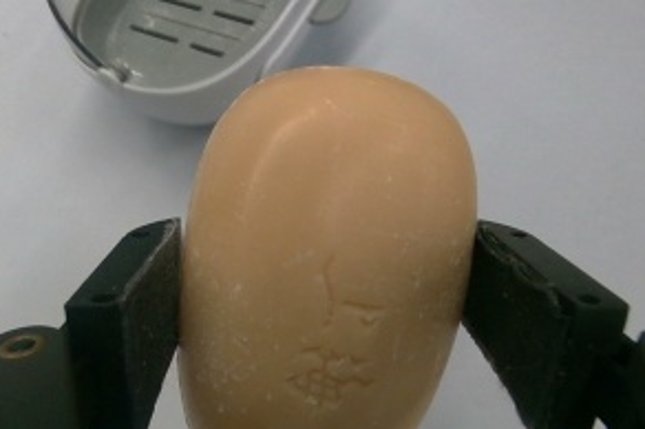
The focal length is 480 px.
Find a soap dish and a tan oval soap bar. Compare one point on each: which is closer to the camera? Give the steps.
Soap dish: at (171, 32), depth ≈ 19.8 cm
Tan oval soap bar: at (330, 220), depth ≈ 8.3 cm
Depths: 8.3 < 19.8
Closer: tan oval soap bar
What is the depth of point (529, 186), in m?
0.201
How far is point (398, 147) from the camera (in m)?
0.085
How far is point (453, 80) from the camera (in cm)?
21.2
